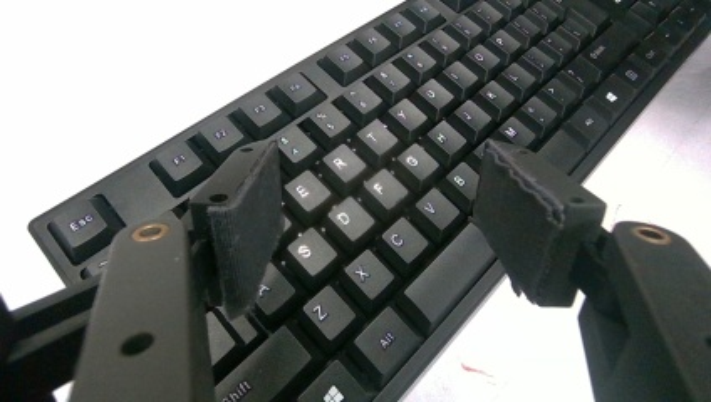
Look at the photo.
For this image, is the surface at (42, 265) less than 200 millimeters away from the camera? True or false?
True
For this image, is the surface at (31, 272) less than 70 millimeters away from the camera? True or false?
False
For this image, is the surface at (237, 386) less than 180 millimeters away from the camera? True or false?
True
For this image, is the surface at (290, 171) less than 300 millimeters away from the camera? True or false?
True
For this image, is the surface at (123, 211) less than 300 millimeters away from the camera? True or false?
True
